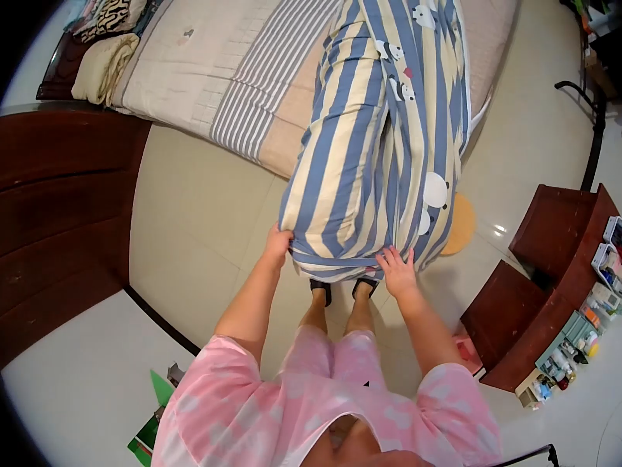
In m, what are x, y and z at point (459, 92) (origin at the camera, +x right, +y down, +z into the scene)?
(0.401, -0.407, 0.489)

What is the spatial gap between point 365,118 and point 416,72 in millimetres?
205

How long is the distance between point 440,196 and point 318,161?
34.0 cm

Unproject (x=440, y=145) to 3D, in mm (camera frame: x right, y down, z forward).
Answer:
(326, -230, 516)

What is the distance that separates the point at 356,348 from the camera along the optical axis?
0.701 metres

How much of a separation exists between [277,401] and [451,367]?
0.280 metres

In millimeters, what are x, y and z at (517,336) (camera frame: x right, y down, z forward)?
(796, 405, 603)

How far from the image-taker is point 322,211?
1.738ft

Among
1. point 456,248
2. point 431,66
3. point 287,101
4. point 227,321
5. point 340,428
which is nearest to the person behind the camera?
point 340,428

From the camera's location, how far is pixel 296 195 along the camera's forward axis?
543 millimetres

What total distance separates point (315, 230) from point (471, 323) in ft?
3.293

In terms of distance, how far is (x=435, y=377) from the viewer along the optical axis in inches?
11.66

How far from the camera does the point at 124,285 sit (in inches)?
67.97

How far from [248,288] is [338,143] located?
360 millimetres

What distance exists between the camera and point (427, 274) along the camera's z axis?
3.566 feet

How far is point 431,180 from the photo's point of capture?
0.557 meters

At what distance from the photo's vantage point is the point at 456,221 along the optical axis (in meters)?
0.782

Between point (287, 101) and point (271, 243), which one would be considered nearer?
point (271, 243)

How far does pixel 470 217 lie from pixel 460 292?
0.471m

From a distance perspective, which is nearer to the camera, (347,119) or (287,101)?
(347,119)

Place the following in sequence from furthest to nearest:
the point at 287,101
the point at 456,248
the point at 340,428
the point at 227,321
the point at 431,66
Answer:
the point at 456,248
the point at 287,101
the point at 431,66
the point at 227,321
the point at 340,428

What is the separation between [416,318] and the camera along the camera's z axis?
0.436 metres

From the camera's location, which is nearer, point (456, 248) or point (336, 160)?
point (336, 160)
